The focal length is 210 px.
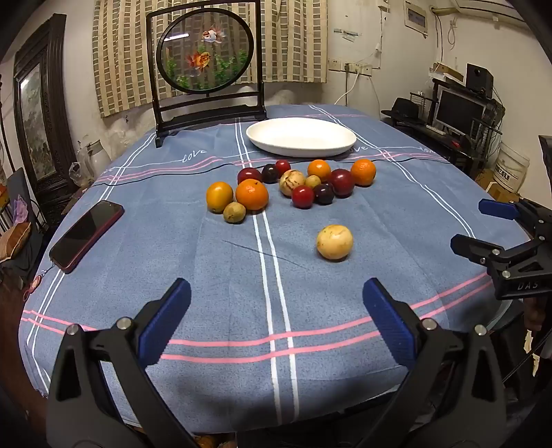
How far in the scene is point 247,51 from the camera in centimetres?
49.9

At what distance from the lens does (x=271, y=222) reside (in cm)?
26.5

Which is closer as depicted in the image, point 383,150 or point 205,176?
point 205,176

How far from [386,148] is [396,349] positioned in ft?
1.64

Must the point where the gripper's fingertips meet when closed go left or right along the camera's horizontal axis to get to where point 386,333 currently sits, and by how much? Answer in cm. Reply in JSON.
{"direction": "right", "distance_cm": 5.0}

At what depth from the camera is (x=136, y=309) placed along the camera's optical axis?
0.546ft

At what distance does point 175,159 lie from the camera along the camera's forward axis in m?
0.43

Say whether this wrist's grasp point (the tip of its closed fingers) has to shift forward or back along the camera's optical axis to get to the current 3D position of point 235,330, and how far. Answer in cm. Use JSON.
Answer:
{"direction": "forward", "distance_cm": 2.1}

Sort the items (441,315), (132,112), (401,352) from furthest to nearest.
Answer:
(132,112), (441,315), (401,352)

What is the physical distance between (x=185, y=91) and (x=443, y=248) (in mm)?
735

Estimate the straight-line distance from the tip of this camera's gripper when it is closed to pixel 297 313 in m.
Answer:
0.06

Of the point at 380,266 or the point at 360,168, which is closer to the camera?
the point at 380,266

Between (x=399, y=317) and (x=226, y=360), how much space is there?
12.5 cm

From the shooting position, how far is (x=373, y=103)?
50.35 inches

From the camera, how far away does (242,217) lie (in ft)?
0.87

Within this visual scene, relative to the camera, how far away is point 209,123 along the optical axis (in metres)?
0.65

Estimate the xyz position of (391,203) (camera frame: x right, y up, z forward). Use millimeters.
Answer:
(179, 24, 294)

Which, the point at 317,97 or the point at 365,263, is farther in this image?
the point at 317,97

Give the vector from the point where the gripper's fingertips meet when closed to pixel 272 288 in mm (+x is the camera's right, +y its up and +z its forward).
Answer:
(-3, -30, 57)

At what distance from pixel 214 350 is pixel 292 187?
0.23m

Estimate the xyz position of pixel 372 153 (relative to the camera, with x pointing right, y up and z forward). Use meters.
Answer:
(0.218, 0.149, 0.430)

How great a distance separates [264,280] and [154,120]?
1.38 metres

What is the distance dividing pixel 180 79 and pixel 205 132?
20.9cm

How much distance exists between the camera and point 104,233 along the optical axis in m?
0.26

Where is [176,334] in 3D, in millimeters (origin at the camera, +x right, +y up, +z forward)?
(-84, -97, 144)

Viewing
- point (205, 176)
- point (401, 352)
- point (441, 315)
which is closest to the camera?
point (401, 352)

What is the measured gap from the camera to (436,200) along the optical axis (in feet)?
0.97
